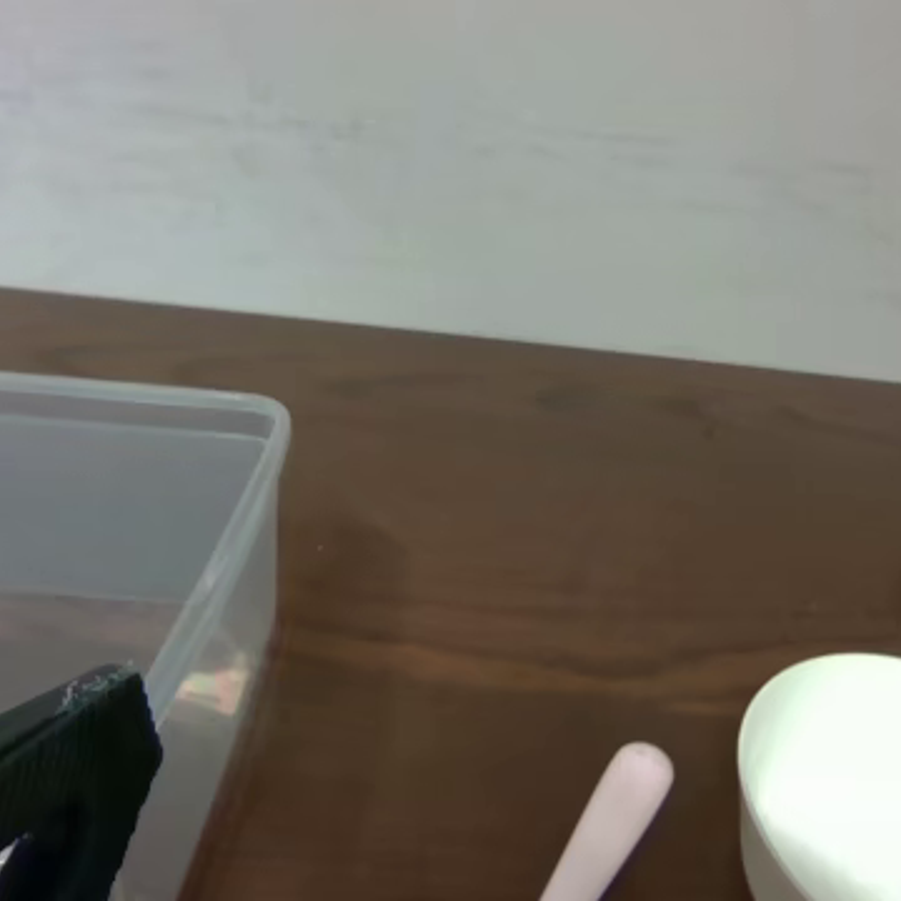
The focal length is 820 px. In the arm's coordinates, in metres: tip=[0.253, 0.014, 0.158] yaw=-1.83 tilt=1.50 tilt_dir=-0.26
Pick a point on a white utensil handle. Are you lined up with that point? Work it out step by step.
White utensil handle: at (609, 807)
Going straight down, the gripper lands: below the picture
Error right in the picture ≈ 0.035 m
Error up in the picture ≈ 0.115 m
Picture right, in the arm's axes = (cos(yaw), sin(yaw)) = (cos(-1.83), sin(-1.83)) = (-0.256, -0.967)
Picture up, in the arm's axes = (-sin(yaw), cos(yaw)) = (0.967, -0.256)
Move = error right × picture right + error up × picture up = 0.035 × (-0.256, -0.967) + 0.115 × (0.967, -0.256) = (0.102, -0.063) m
Target = tip + move = (0.253, 0.014) + (0.102, -0.063) = (0.355, -0.049) m
Length of the move = √(0.102² + (-0.063)²) = 0.120 m
Lined up (within 0.02 m)? 0.120 ≥ 0.02, so no
